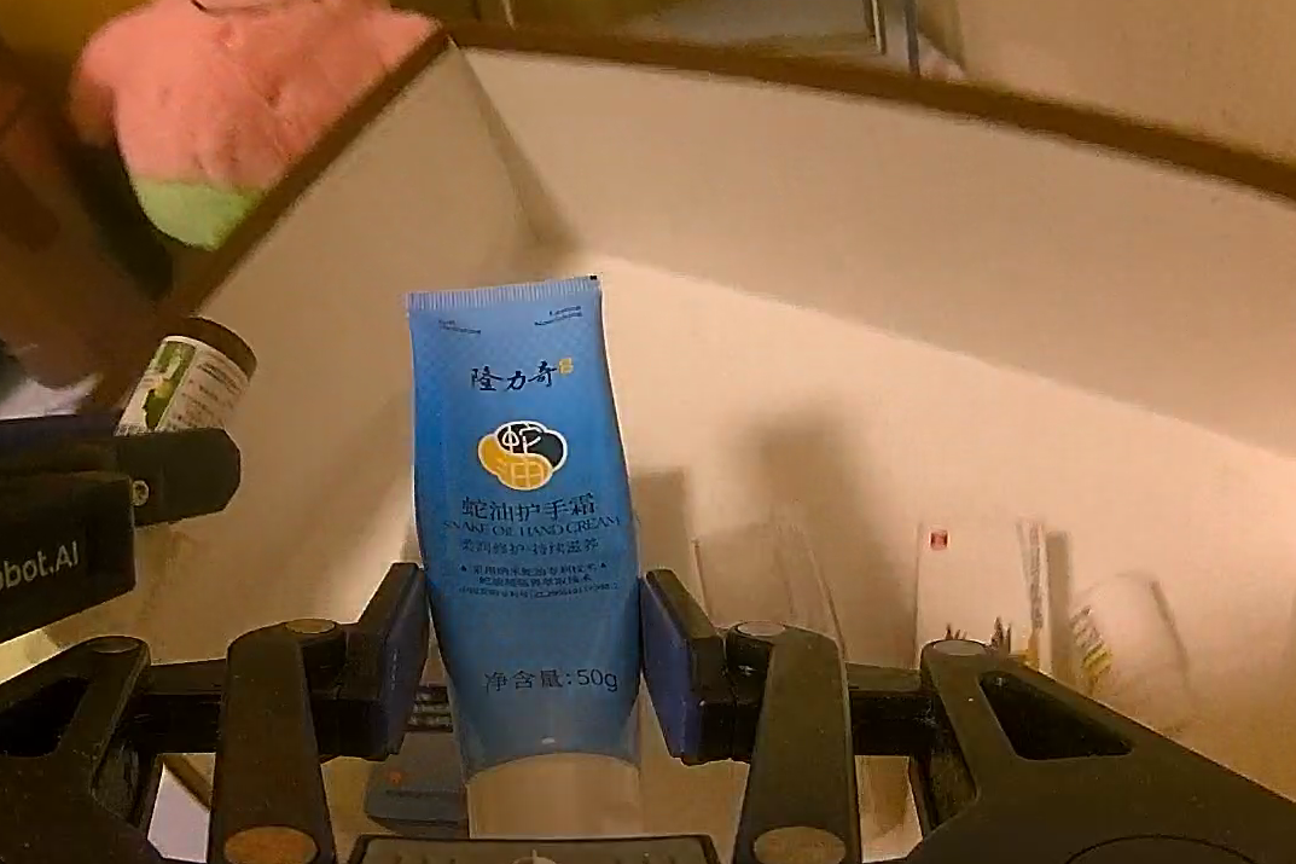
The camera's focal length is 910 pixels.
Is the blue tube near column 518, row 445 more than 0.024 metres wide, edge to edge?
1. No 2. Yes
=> 2.
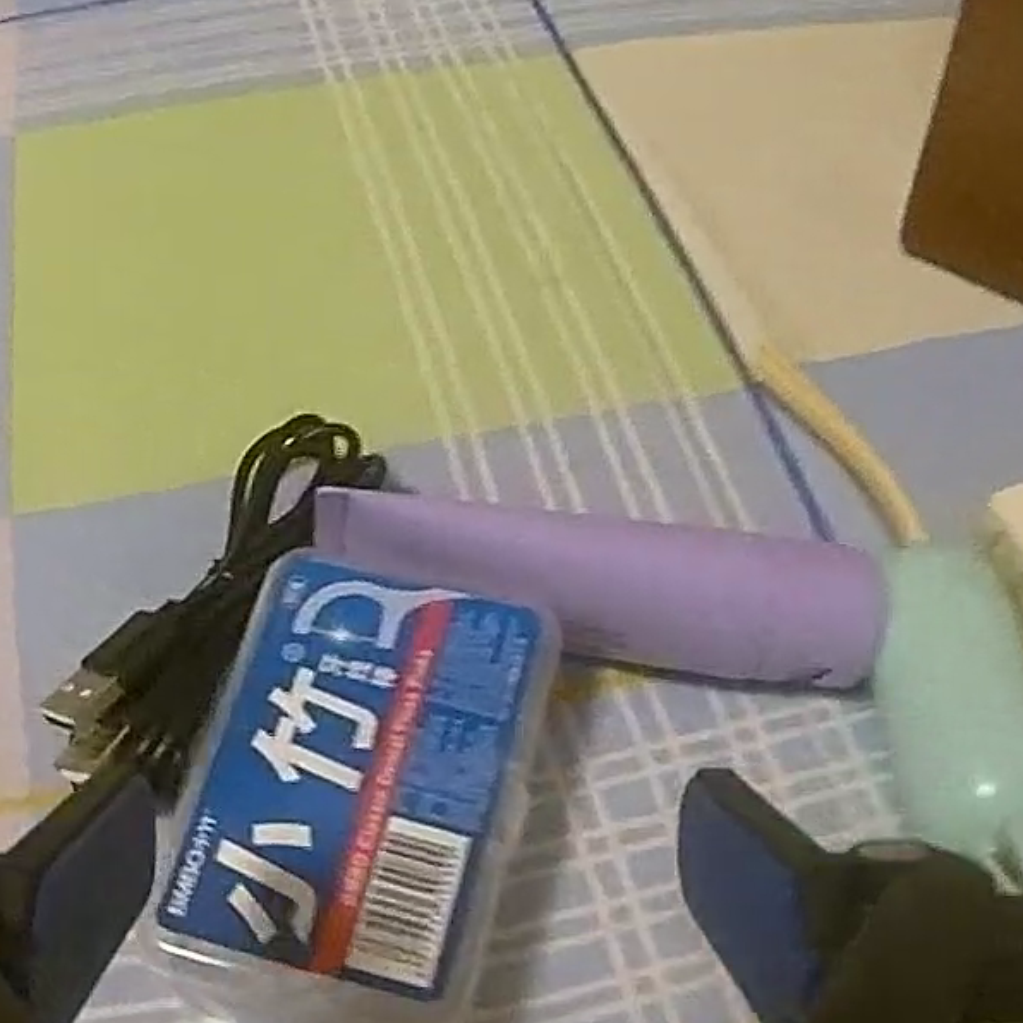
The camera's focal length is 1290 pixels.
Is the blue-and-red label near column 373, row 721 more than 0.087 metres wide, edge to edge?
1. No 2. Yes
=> 1.
